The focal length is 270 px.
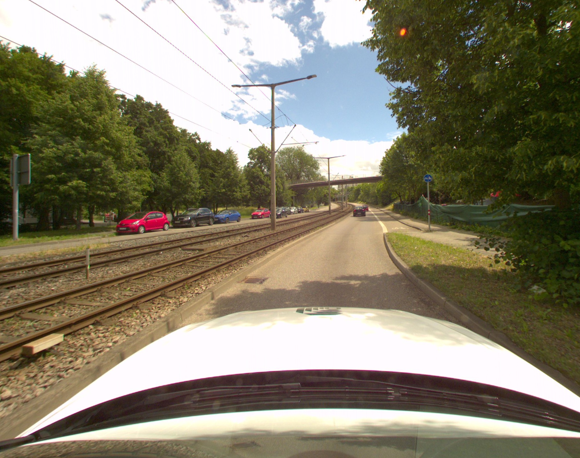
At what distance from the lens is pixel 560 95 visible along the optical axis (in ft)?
9.06

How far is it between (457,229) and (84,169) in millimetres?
22069

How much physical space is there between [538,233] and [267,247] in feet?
28.8

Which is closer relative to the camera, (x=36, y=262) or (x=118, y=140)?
(x=36, y=262)

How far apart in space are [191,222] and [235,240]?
455 inches

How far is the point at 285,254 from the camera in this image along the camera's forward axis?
863cm

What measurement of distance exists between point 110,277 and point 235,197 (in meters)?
30.4

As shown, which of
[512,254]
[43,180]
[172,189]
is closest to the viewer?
[512,254]

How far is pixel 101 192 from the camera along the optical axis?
1798 cm

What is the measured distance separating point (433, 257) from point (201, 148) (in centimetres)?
4126

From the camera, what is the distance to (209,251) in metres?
10.1

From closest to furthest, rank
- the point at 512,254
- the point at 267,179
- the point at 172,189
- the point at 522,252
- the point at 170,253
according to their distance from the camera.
the point at 512,254 < the point at 522,252 < the point at 170,253 < the point at 172,189 < the point at 267,179

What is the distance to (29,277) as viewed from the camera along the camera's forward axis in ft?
22.8

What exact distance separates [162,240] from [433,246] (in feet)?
39.5

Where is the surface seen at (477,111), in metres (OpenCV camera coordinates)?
(2.87, -1.76, 3.80)

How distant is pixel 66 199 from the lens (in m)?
18.1

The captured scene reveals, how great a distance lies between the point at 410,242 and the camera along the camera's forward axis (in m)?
8.97

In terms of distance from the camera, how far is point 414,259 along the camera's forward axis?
638cm

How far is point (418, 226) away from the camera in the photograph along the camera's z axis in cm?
1650

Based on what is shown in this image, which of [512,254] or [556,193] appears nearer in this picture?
[512,254]

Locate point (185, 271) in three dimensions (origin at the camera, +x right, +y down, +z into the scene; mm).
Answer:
(-2672, 1062, 7565)

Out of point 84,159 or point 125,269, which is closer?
point 125,269

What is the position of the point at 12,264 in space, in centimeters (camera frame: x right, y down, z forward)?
(-769, 93, 854)
